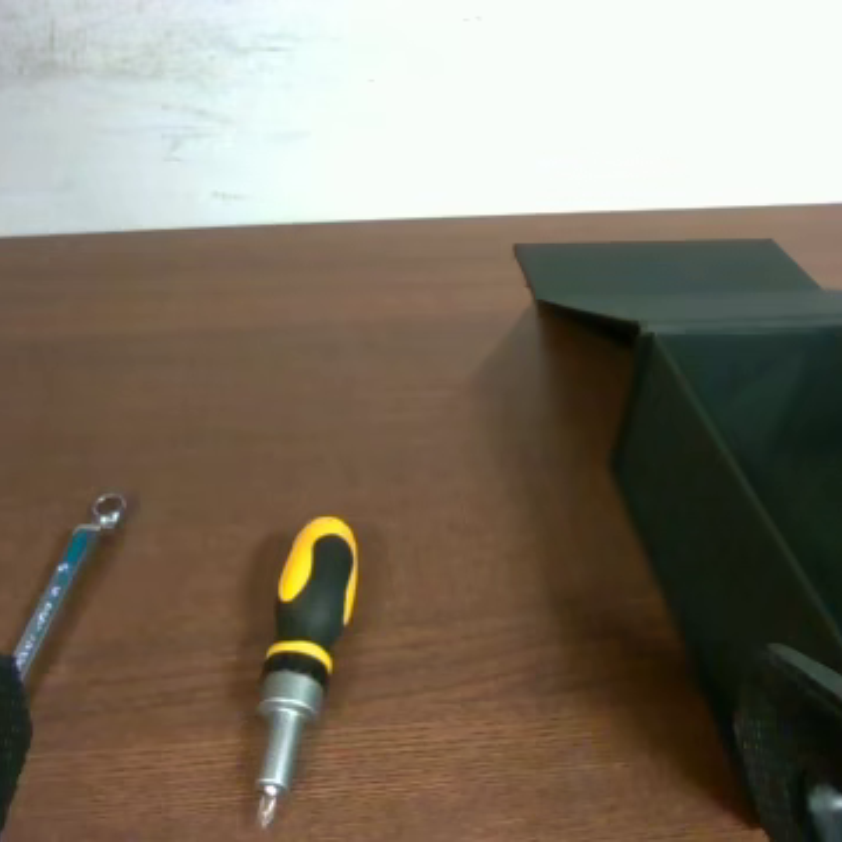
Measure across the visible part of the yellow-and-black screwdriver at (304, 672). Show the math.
True size ≈ 2.3 cm
Opposite edges: (266, 666), (328, 677)
Apparent size = √((328 - 266)² + (677 - 666)²) = 63 px
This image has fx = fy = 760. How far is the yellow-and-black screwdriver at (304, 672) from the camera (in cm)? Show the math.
Distance = focal length × true size / apparent size = 760 × 2.3 / 63 = 27.7 cm
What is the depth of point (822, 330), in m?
0.33
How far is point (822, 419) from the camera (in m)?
0.36
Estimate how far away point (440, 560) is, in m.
0.34
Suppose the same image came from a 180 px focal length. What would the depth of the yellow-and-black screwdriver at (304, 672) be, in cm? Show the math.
Distance = focal length × true size / apparent size = 180 × 2.3 / 63 = 6.6 cm
